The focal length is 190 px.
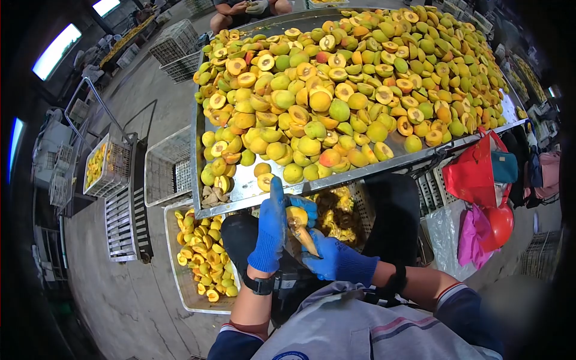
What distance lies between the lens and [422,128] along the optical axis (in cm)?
49.9

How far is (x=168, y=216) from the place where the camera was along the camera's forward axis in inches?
30.02

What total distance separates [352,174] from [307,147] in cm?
14.3

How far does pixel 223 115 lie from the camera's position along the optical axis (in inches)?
22.98

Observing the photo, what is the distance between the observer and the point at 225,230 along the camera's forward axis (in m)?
0.451

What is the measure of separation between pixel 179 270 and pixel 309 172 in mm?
790

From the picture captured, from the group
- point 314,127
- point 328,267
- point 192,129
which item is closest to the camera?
point 328,267

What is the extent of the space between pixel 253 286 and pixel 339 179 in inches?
13.32

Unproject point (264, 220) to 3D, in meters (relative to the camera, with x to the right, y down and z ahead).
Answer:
(-0.045, 0.062, 0.294)

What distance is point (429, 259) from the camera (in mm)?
630

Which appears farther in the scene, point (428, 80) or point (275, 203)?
point (428, 80)

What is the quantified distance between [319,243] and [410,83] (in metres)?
0.622

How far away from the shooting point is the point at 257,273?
0.947 feet

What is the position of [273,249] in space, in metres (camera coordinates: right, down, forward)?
(-0.033, 0.113, 0.293)

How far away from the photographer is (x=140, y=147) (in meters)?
1.192

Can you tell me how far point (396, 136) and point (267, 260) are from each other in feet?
1.869

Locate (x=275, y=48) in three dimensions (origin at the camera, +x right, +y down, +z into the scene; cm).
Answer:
(-6.0, -47.2, 52.8)

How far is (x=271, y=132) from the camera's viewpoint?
18.79 inches

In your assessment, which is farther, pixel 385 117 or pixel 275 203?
pixel 385 117

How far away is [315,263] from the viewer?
0.994 feet

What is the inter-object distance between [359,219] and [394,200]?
0.410 m

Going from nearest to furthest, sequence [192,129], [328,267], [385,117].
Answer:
[328,267], [385,117], [192,129]

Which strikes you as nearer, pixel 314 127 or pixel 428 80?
pixel 314 127
